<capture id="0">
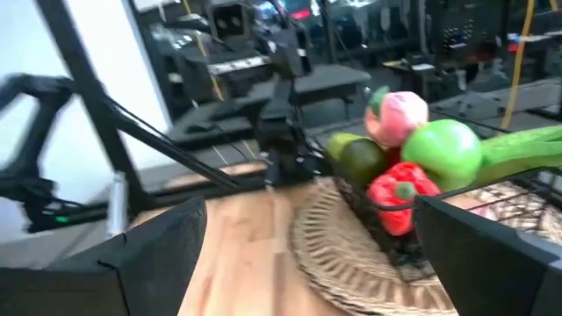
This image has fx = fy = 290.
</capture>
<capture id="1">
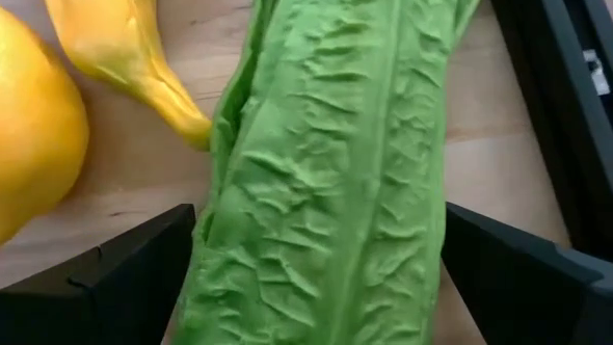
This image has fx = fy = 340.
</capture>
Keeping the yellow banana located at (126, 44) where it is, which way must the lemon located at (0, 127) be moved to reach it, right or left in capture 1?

Right

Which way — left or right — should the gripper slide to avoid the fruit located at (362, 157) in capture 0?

Left

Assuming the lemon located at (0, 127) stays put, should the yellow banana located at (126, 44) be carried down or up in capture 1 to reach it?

Down

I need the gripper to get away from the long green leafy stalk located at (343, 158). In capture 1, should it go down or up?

Down

